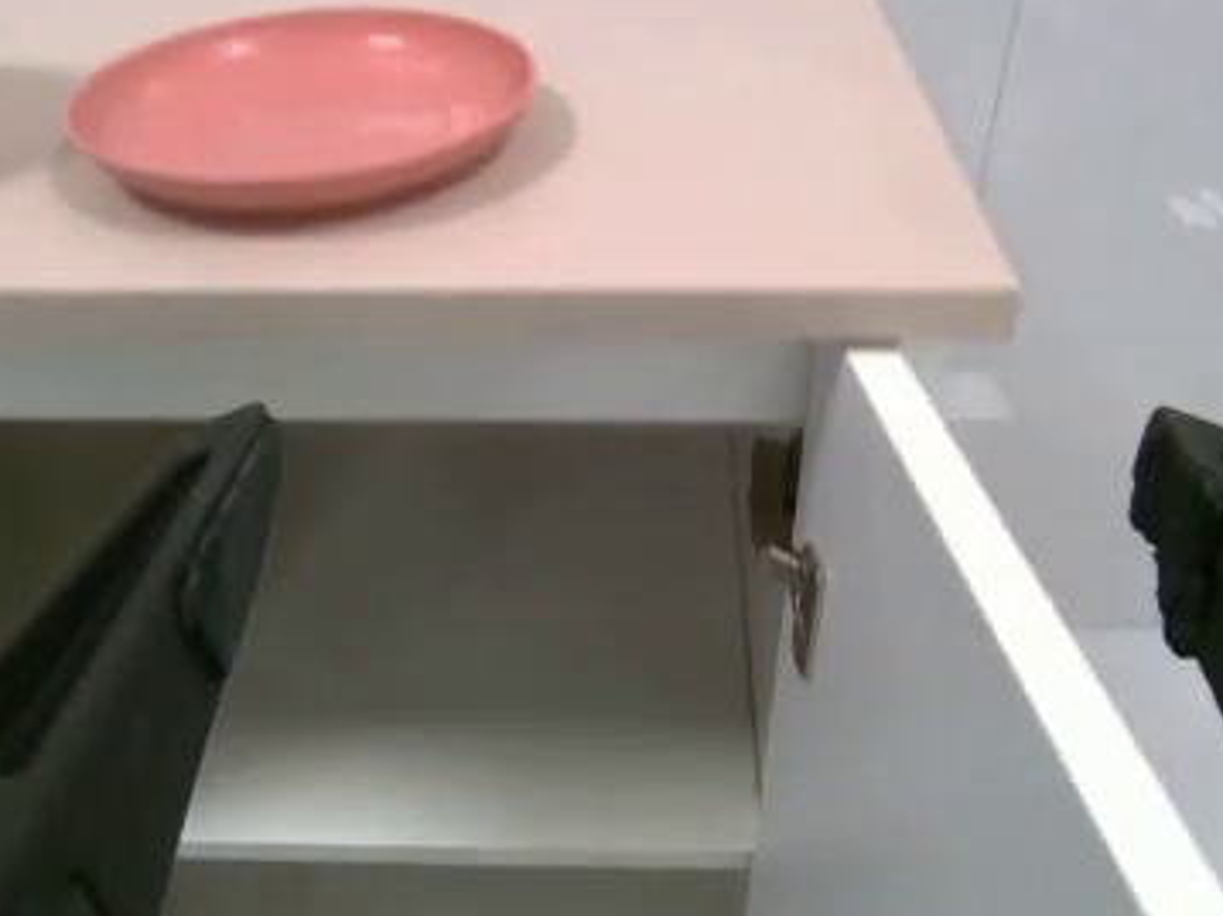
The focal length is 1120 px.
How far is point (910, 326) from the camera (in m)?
0.326
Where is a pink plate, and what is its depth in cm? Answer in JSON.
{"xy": [305, 111], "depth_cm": 43.8}
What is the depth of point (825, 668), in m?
0.390
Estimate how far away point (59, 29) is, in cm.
53.0
